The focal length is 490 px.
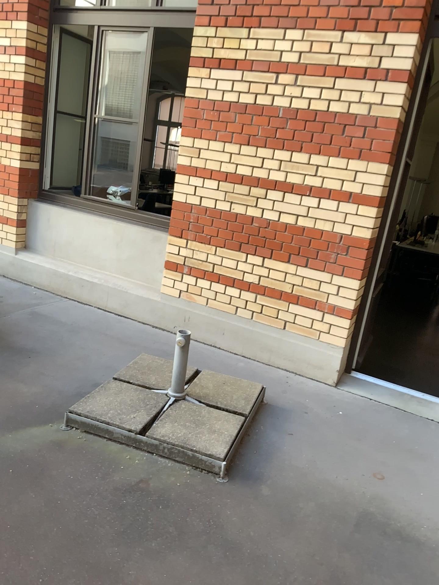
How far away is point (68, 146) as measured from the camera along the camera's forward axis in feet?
15.9

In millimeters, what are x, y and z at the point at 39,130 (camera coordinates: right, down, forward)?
(-1709, -1512, 4594)

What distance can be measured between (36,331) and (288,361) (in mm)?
1887

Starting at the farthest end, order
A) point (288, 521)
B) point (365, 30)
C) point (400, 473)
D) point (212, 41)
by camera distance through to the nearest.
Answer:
point (212, 41), point (365, 30), point (400, 473), point (288, 521)

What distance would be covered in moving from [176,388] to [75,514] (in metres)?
0.96

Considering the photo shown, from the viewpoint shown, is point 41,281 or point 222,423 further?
point 41,281

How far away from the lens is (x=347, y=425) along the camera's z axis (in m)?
2.95

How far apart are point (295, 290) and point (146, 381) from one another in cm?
129

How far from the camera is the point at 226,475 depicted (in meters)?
2.31

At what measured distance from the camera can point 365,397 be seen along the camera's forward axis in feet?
11.1

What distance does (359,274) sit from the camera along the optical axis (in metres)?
3.29

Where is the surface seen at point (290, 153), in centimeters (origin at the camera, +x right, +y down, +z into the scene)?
(48, -95, 336)

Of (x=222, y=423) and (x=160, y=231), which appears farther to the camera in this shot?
(x=160, y=231)

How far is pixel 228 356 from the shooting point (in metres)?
3.69

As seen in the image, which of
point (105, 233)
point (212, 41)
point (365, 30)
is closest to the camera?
point (365, 30)

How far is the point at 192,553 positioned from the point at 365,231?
88.1 inches

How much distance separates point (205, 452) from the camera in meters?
2.33

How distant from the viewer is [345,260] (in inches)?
131

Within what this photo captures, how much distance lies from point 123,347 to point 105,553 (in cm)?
190

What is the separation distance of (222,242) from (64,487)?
2.15m

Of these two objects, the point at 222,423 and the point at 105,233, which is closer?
the point at 222,423

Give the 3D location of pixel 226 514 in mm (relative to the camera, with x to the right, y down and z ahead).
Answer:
(25, 940, 2053)

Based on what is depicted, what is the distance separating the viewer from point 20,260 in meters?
4.60
